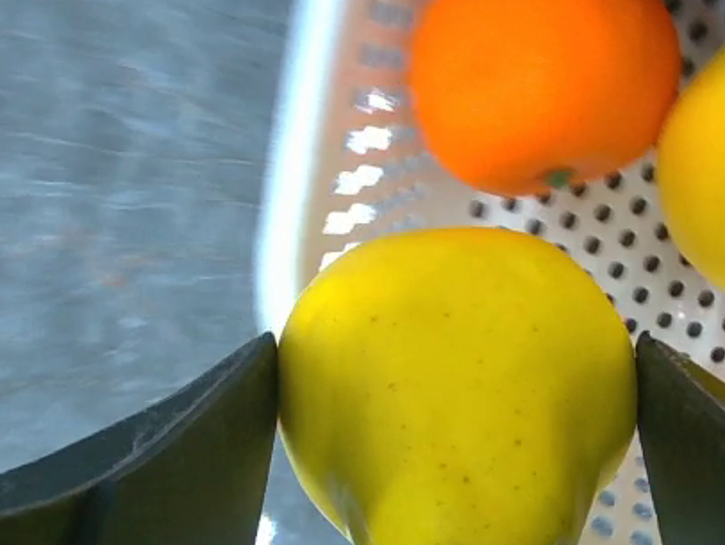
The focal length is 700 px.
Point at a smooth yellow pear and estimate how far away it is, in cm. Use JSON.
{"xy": [458, 363], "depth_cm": 11.7}
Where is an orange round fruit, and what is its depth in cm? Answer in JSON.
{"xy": [545, 65], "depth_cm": 16.5}
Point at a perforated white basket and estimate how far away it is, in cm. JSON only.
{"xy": [350, 177], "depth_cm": 19.2}
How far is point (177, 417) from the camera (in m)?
0.100
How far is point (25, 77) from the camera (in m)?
0.286
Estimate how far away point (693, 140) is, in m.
0.163
